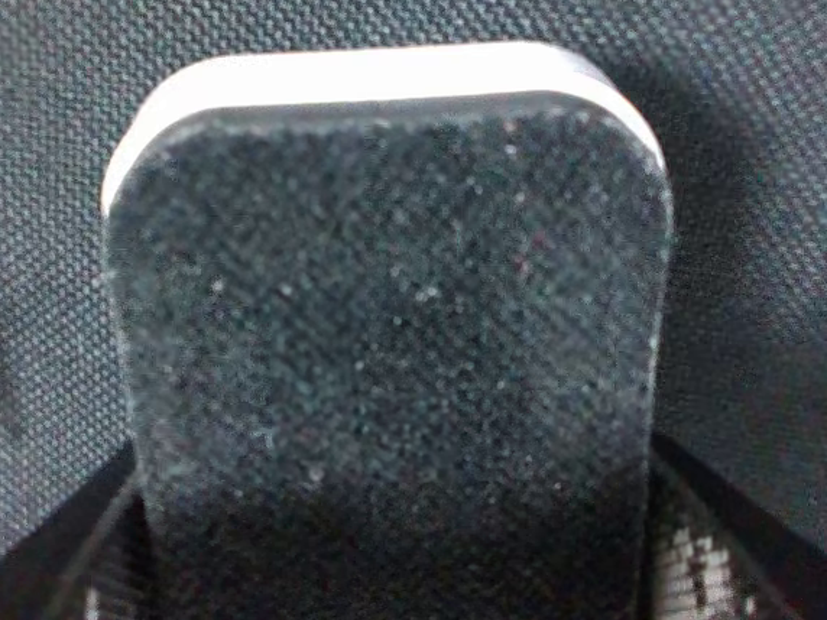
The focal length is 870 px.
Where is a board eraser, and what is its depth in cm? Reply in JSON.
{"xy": [385, 259], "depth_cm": 8.8}
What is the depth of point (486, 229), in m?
0.087
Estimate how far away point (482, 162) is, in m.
0.085
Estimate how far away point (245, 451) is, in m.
0.096
